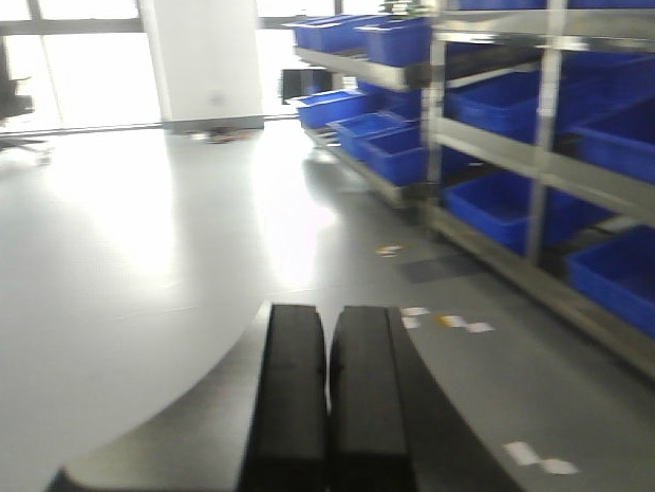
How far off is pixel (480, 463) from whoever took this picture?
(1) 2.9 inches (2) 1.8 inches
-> (1)
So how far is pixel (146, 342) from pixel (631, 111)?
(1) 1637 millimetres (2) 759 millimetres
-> (1)
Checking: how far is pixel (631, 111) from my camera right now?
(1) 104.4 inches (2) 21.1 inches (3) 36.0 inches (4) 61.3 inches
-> (4)
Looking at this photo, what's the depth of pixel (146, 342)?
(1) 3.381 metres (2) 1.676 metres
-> (2)
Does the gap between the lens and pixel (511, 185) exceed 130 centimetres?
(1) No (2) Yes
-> (2)
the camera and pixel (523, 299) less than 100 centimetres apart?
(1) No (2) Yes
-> (1)
